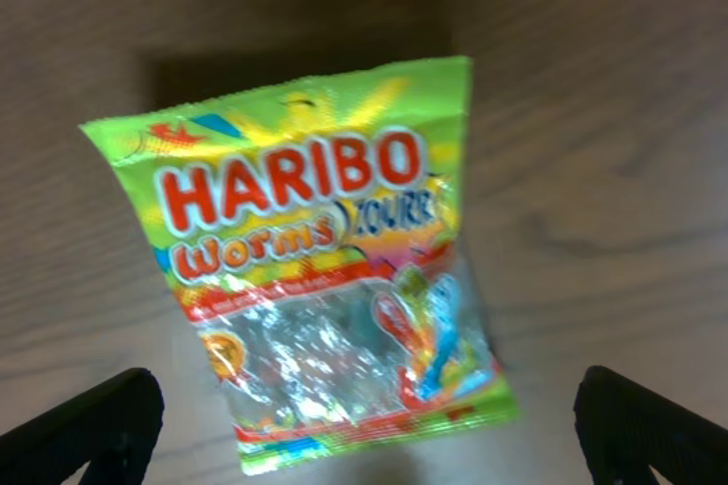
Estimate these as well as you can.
the Haribo bag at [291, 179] forward separation from fingertips along the gripper's axis	9.8 cm
L/R offset from the jaws to the Haribo bag	2.8 cm left
Fingers up or down in cam image for the Haribo bag	up
